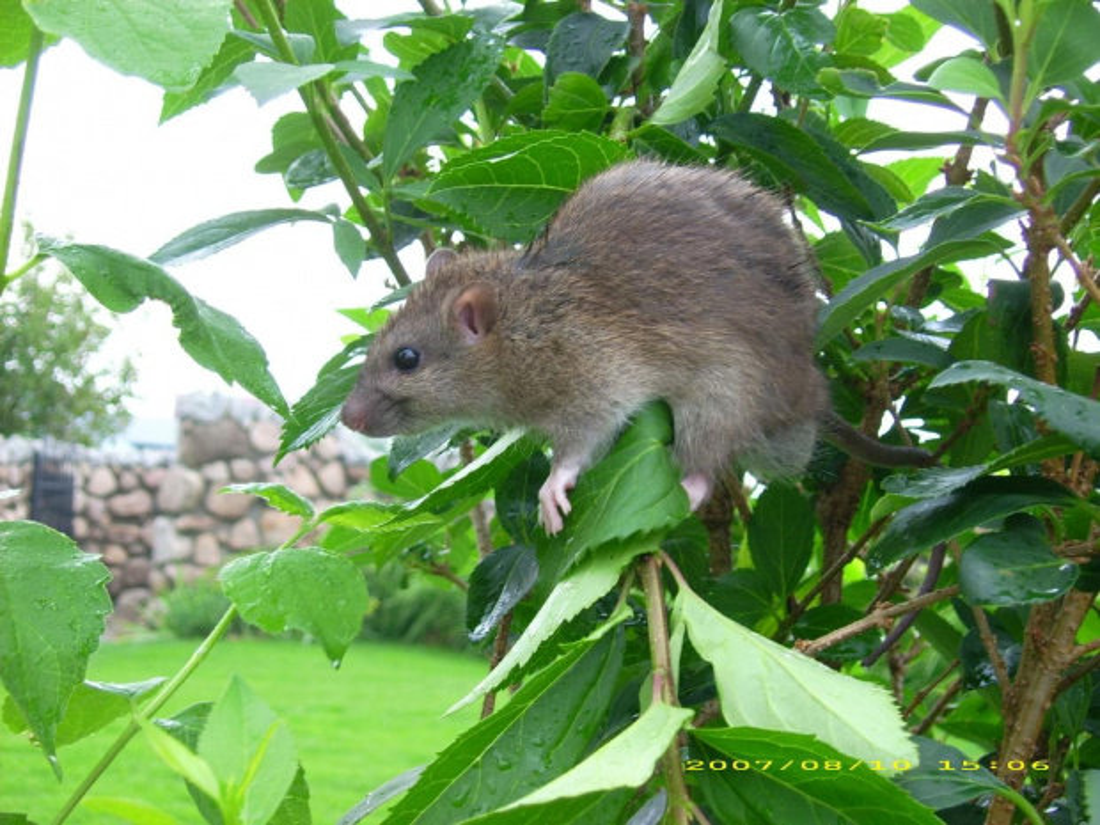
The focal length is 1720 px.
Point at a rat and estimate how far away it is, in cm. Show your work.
Location: (625, 336)
Edge pixels: (369, 352), (811, 325)
Size in the image = sqrt((811 - 369)**2 + (352 - 325)**2) = 443 px
True size ~ 16.4 cm
Distance from the camera = focal length * true size / size in the image = 1720 * 16.4 / 443 = 63.7 cm
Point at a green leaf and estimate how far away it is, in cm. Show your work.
Location: (187, 314)
Edge pixels: (43, 238), (288, 408)
Size in the image = sqrt((288 - 43)**2 + (408 - 238)**2) = 298 px
True size ~ 8.0 cm
Distance from the camera = focal length * true size / size in the image = 1720 * 8.0 / 298 = 46.2 cm
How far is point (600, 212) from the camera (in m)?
0.64
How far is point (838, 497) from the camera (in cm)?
67.2
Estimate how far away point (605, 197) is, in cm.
63.4
